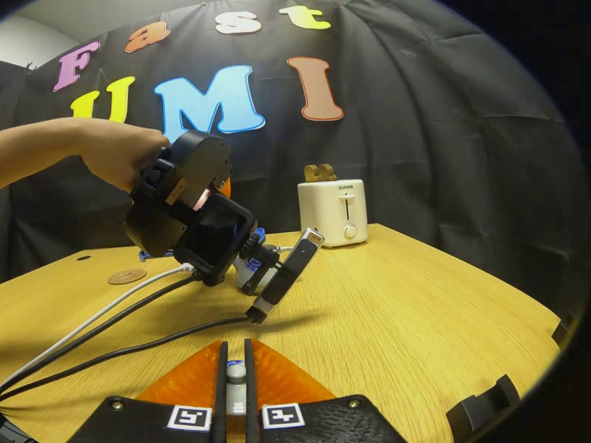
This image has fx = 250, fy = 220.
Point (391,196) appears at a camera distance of 0.76 metres.
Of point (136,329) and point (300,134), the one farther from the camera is point (300,134).
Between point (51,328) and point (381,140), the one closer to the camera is point (51,328).
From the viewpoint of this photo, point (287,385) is 0.08 metres away.
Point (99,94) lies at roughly 0.55 metres from the camera.
